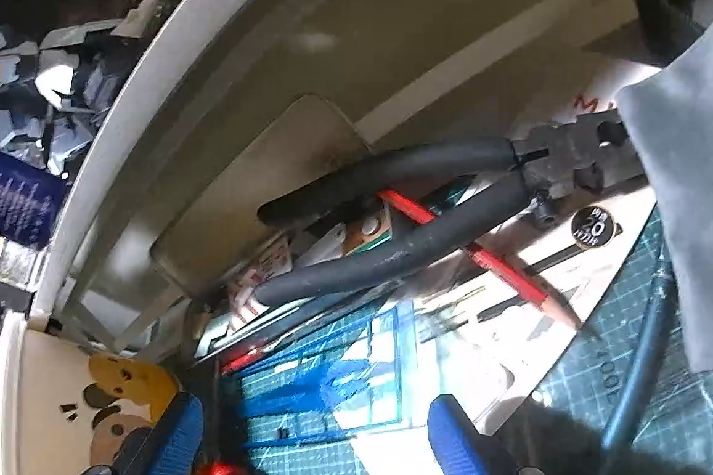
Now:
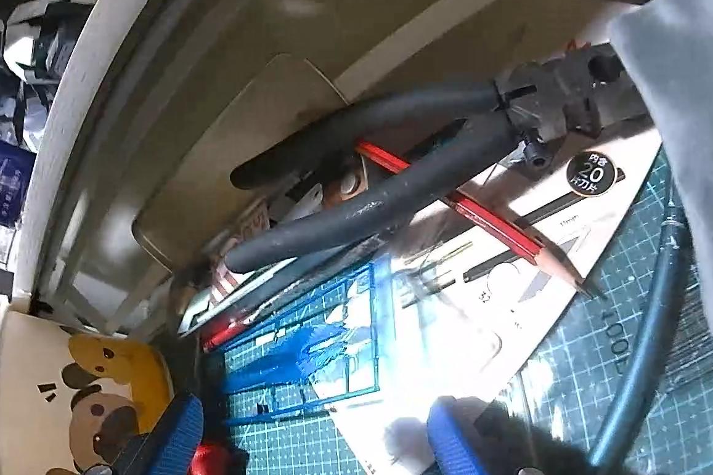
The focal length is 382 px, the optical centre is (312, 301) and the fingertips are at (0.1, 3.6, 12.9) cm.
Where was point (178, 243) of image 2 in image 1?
[195, 269]
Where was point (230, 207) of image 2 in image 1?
[249, 238]
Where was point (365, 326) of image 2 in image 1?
[387, 362]
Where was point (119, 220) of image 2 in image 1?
[134, 244]
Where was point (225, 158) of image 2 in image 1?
[245, 191]
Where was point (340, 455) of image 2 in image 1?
out of view
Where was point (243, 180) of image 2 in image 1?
[268, 217]
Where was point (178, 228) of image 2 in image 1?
[195, 255]
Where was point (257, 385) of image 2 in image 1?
[278, 411]
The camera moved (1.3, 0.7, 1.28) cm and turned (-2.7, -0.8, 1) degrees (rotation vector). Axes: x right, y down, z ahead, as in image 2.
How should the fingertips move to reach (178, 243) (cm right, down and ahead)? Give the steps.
In image 1: (195, 269)
Lens distortion: too large to triangulate
Depth ≈ 26.8 cm
Right of the camera ≈ -9.9 cm
Down from the camera ≈ -4.3 cm
Offset = (right, down, depth) - fingertips = (-9.9, -4.3, 26.8) - (0.1, 3.6, 12.9) = (-10.0, -7.9, 13.9) cm
Would closing now pinch that exact spot? no
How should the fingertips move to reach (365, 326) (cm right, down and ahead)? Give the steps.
In image 1: (387, 362)
Lens distortion: small
Without the rotation = (387, 362) rotated by (2.7, 0.8, -1) degrees = (393, 342)
Shift in x = 393 - 365 = 28 px
Pixels from centre = 393 - 312 = 81 px
Depth = (focal length * move right - pixels from centre * move ahead) / shift = (382 * 1.3 - 81 * 1.28) / 28 = (496.6 - 103.68) / 28 = 392.92 / 28 = 14.0 cm
Right of the camera = (x - centre x) * depth / focal length = (365 - 312) * 14.0 / 382 = 1.9 cm
Down from the camera = (y - centre y) * depth / focal length = (326 - 301) * 14.0 / 382 = 0.9 cm
Offset = (right, down, depth) - fingertips = (1.9, 0.9, 14.0) - (0.1, 3.6, 12.9) = (1.8, -2.7, 1.1) cm
Would closing now pinch that exact spot? no
